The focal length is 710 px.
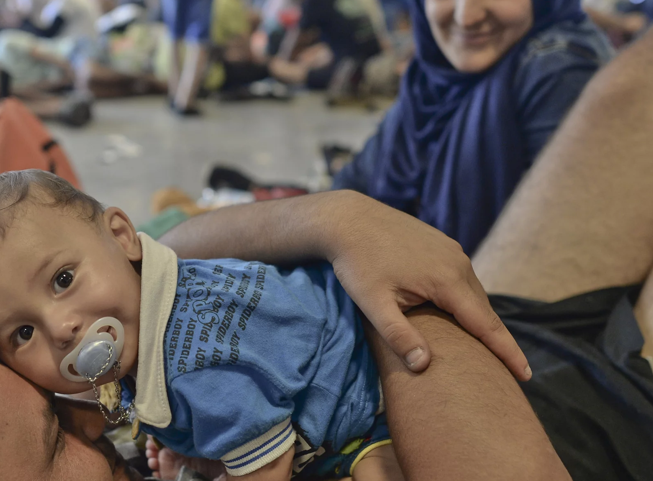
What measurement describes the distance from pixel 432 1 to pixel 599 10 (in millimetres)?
7919

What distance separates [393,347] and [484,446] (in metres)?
0.16

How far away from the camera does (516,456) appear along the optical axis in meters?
0.84

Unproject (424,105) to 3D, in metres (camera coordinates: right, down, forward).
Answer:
(0.32, -0.44, 2.34)

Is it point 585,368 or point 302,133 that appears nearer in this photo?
point 585,368

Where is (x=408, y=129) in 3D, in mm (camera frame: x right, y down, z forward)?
(264, -362, 2337)

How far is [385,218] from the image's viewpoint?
1.04m

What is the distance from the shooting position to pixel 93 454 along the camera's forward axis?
1.00 meters

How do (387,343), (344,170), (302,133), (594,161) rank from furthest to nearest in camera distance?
1. (302,133)
2. (344,170)
3. (594,161)
4. (387,343)

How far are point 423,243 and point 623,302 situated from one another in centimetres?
56

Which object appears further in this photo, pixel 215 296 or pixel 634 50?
pixel 634 50

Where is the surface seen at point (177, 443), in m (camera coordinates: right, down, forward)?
(-0.23, 0.31, 1.07)

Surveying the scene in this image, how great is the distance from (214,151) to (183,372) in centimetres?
428

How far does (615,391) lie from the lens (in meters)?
1.17

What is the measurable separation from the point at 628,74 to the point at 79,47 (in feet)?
23.0

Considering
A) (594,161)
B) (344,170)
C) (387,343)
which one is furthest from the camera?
(344,170)

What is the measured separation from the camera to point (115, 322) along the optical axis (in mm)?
961

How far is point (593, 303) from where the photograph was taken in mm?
1381

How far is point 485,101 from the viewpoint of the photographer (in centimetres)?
204

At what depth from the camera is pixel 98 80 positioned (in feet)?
23.8

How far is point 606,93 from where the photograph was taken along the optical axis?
146 cm

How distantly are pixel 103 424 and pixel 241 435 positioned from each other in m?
0.27
